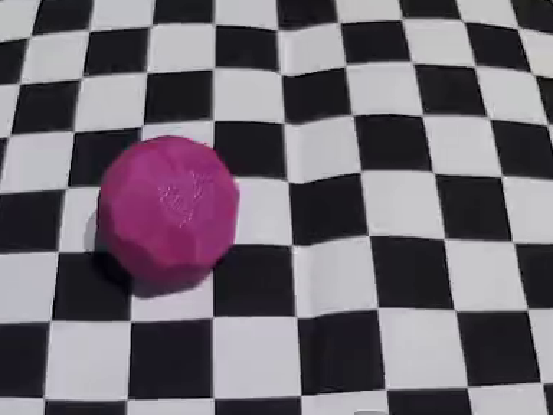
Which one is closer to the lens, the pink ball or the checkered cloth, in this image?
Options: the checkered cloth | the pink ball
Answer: the pink ball
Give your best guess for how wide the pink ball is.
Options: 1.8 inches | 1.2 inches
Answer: 1.2 inches
